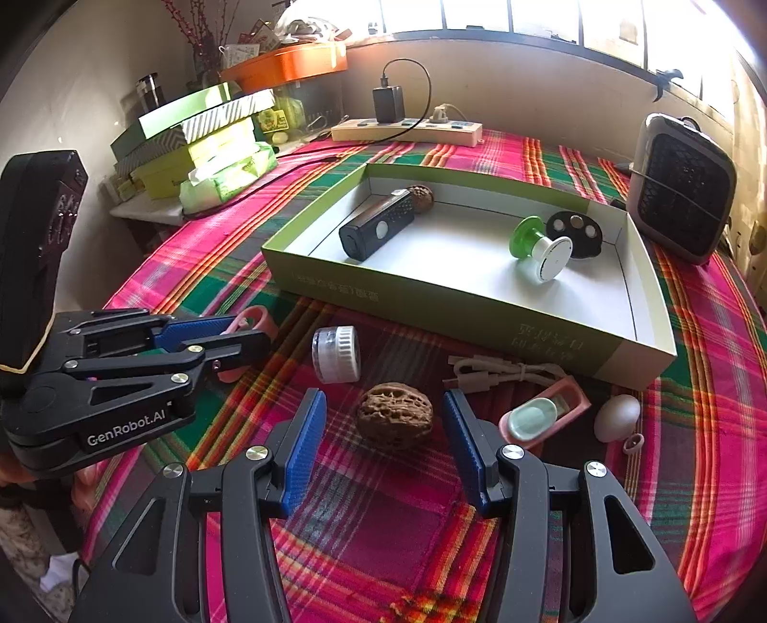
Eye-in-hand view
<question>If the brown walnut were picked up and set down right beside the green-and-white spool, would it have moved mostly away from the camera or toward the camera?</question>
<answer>Away from the camera.</answer>
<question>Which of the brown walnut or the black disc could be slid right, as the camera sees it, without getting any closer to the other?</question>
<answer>The black disc.</answer>
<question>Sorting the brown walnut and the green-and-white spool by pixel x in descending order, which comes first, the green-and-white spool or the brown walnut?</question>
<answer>The green-and-white spool.</answer>
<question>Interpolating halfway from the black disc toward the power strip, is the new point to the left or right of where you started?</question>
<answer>Left.</answer>
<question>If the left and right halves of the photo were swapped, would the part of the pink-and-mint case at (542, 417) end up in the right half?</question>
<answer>No.</answer>
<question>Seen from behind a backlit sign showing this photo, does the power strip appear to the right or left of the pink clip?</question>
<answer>Left.</answer>
